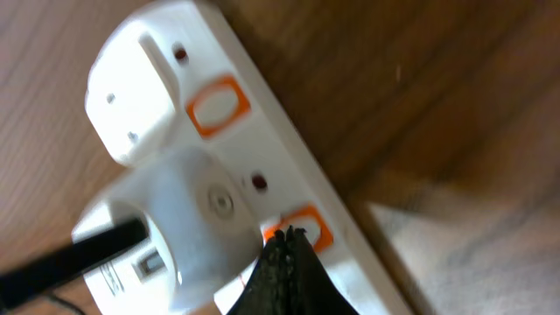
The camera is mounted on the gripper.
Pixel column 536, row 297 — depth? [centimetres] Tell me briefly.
The depth is 9 centimeters.
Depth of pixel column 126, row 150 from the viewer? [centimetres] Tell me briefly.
That's 12 centimeters.
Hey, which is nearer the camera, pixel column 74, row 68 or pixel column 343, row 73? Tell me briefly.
Looks like pixel column 343, row 73.
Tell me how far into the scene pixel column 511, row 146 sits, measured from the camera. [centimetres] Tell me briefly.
Roughly 9 centimeters.
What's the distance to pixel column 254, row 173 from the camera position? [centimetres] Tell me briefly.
It's roughly 10 centimeters from the lens.
